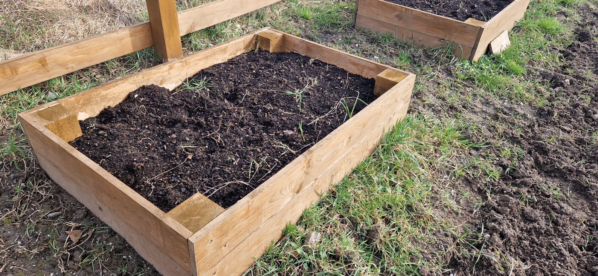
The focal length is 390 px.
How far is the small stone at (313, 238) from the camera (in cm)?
237.7
